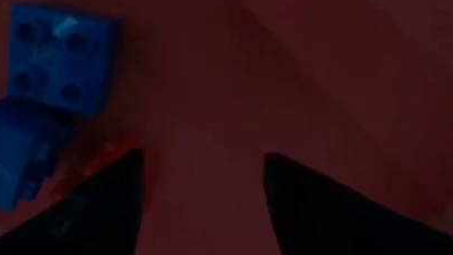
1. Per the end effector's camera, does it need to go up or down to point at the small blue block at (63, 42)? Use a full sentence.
For the fingers to point right at the small blue block at (63, 42), the wrist-cam view says move up.
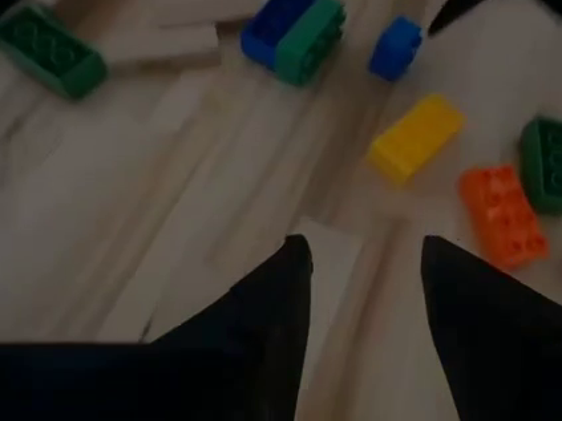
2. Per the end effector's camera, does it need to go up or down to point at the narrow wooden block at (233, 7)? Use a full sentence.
For the fingers to point right at the narrow wooden block at (233, 7), the wrist-cam view says move up.
